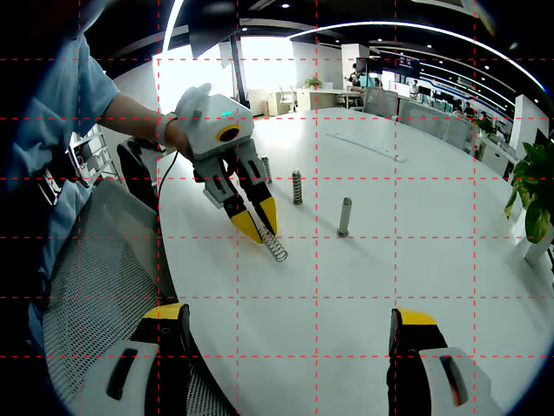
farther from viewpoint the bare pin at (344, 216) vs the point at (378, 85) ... The point at (378, 85).
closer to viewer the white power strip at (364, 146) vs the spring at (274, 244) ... The spring.
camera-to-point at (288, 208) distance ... 30.8 centimeters.
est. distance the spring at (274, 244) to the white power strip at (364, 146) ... 45.8 centimeters.
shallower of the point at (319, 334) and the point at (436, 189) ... The point at (319, 334).
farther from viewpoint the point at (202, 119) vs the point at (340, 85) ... The point at (340, 85).
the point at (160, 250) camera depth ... 31.4 centimeters.
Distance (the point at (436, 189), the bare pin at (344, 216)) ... 30.1 centimeters.
